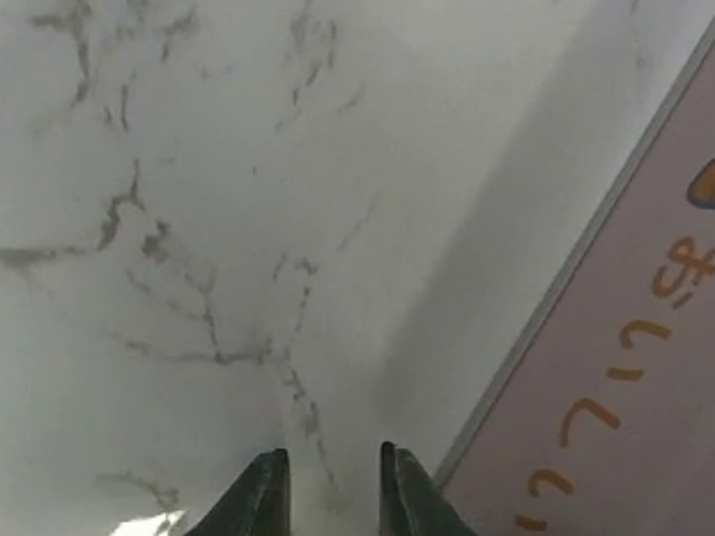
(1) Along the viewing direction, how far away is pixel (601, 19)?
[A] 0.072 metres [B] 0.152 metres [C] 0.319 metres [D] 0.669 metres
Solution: B
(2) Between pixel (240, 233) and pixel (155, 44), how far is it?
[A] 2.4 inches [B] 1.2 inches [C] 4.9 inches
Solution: B
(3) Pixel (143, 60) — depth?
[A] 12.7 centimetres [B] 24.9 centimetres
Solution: A
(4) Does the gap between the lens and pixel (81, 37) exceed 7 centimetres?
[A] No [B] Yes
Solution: B
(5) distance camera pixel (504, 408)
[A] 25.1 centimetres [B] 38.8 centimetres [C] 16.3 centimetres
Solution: C
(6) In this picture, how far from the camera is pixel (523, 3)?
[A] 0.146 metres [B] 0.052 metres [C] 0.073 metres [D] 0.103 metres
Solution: A
